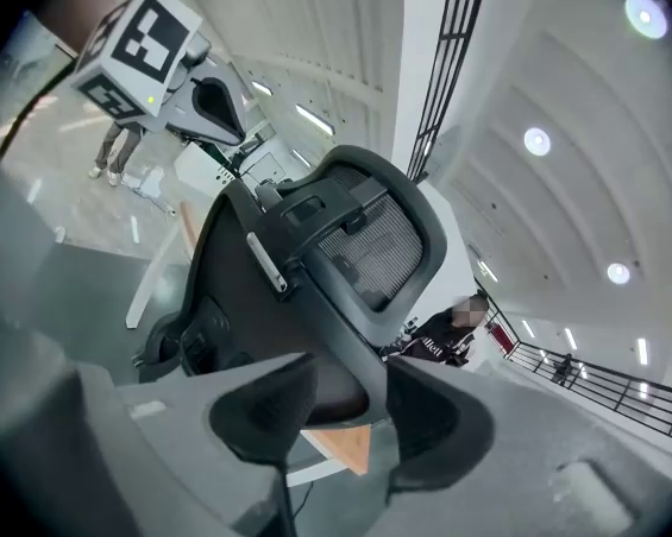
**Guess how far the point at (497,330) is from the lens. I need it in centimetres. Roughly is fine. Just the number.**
420

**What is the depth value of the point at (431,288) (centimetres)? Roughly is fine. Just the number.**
317

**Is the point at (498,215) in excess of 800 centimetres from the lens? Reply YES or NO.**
NO

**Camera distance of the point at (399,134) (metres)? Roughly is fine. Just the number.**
1.53

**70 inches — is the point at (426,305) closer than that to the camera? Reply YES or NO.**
NO

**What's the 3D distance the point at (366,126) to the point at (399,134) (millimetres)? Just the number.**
767

